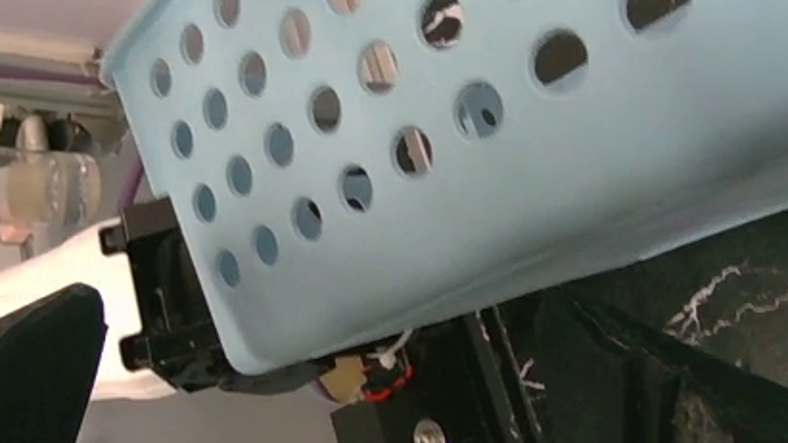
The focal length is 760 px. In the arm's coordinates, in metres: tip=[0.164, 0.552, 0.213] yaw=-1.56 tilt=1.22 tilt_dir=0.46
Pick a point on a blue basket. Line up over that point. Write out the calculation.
Blue basket: at (535, 18)
Going straight down, the gripper lands at: (720, 300)
Offset right in the picture ≈ 0.059 m (as if seen from straight overhead; perspective puts the point's pixel left of the landing spot)
Offset up in the picture ≈ 0.038 m
Picture right, in the arm's axes = (cos(yaw), sin(yaw)) = (cos(-1.56), sin(-1.56)) = (0.011, -1.000)
Picture up, in the arm's axes = (-sin(yaw), cos(yaw)) = (1.000, 0.011)
Move = offset right × picture right + offset up × picture up = 0.059 × (0.011, -1.000) + 0.038 × (1.000, 0.011) = (0.039, -0.059) m
Target = tip + move = (0.164, 0.552) + (0.039, -0.059) = (0.203, 0.493) m
Length of the move = √(0.039² + (-0.059)²) = 0.071 m
Lined up before moving (within 0.02 m)? 0.071 ≥ 0.02, so no
